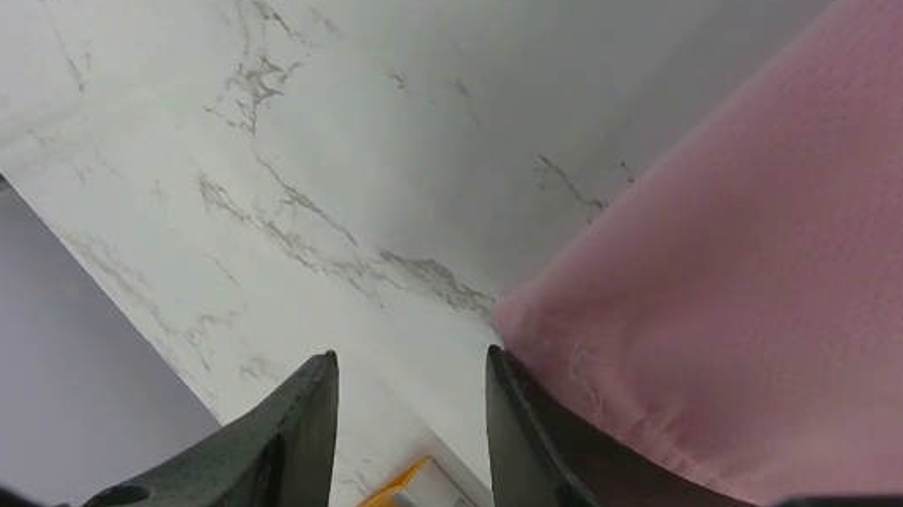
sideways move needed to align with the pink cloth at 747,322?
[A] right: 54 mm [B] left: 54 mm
[A] right: 54 mm
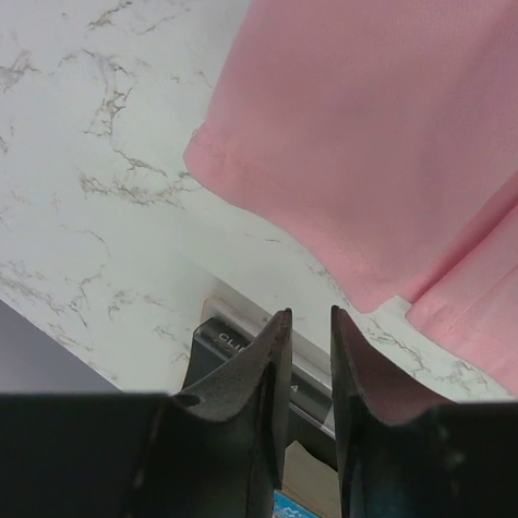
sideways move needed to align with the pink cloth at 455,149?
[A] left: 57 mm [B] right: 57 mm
[B] right: 57 mm
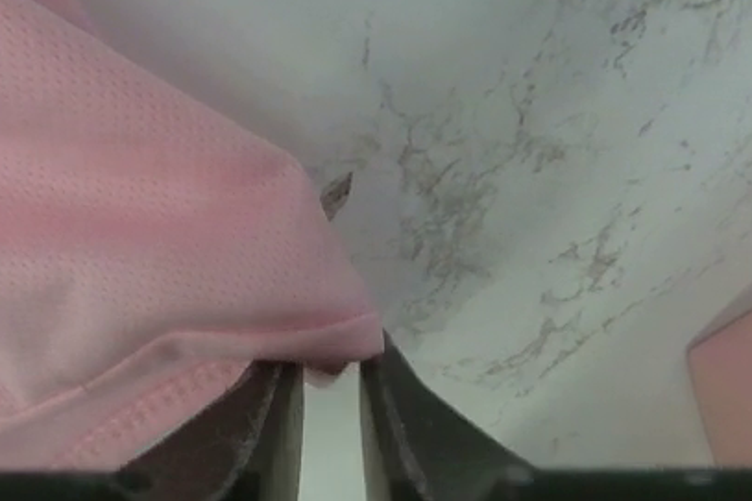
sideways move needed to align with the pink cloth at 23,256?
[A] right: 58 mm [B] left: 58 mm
[B] left: 58 mm
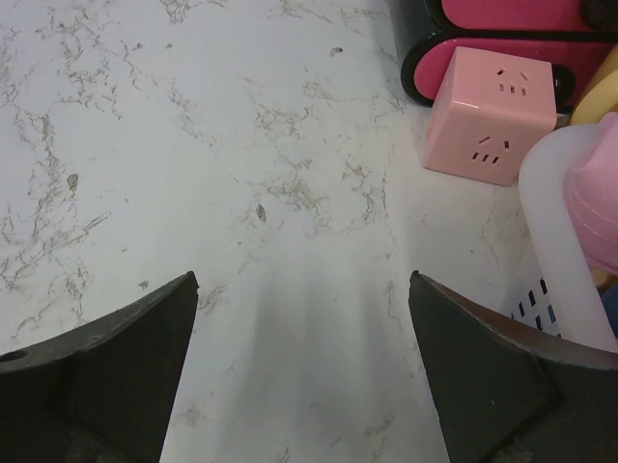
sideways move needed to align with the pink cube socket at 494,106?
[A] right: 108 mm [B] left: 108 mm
[A] right: 108 mm
